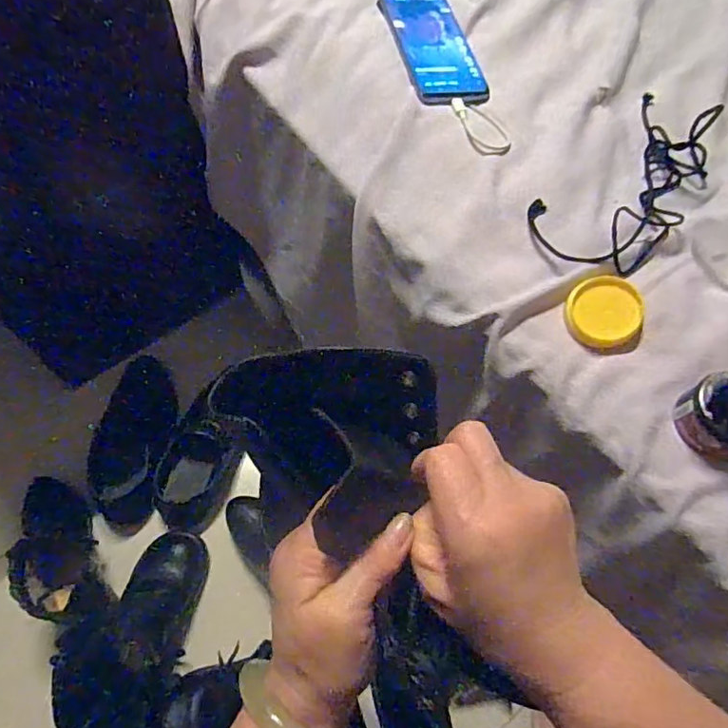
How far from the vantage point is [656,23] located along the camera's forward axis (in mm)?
605

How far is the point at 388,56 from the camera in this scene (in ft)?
1.771

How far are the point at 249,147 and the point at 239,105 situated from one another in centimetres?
4.6

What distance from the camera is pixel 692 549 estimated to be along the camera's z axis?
0.404m

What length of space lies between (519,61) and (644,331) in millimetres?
312

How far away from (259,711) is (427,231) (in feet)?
1.276

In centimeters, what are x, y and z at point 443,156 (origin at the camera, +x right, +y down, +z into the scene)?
(7.1, -18.9, 51.0)

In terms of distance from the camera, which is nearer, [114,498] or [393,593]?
[393,593]

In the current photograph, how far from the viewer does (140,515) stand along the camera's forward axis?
80.4cm

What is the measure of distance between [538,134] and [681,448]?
11.88 inches

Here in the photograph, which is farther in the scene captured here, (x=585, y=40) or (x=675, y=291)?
(x=585, y=40)

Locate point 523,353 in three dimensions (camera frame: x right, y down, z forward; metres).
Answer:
(0.128, -0.008, 0.452)

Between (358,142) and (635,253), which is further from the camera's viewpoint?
(358,142)

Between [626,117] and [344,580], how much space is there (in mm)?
511

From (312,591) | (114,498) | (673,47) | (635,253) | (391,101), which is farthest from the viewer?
(114,498)

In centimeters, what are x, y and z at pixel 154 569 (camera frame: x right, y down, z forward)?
(-29.7, 29.1, 73.4)

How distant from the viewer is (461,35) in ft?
1.892

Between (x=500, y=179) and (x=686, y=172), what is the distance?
0.545ft

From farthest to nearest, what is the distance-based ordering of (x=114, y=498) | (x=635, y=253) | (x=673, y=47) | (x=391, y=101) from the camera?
(x=114, y=498) > (x=673, y=47) > (x=391, y=101) > (x=635, y=253)

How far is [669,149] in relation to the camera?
0.508 meters

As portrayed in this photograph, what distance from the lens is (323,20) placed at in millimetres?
562

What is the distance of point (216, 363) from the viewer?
2.733 feet

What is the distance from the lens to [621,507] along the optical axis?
1.434ft
